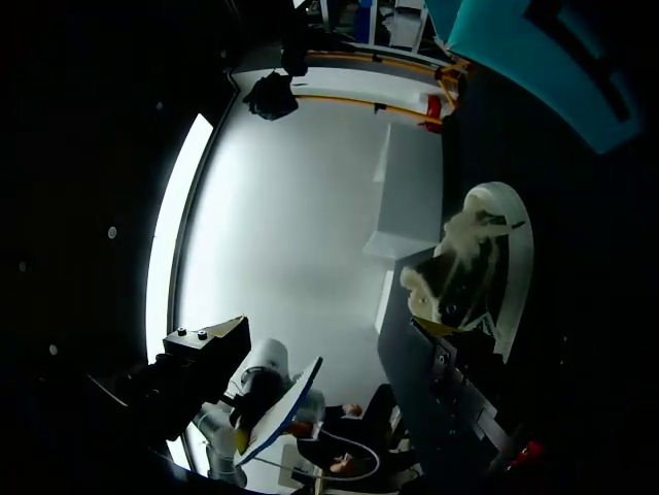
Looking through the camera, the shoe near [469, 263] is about 0.168 meters away.
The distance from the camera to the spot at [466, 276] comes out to 0.165 meters.
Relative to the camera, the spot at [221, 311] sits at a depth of 1.672 meters.
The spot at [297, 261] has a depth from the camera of 1.695 meters.
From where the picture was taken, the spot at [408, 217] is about 0.427 meters away.
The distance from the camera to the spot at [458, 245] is 0.181 meters.
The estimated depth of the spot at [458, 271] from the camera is 0.169 meters.
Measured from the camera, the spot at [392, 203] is 0.431 meters away.
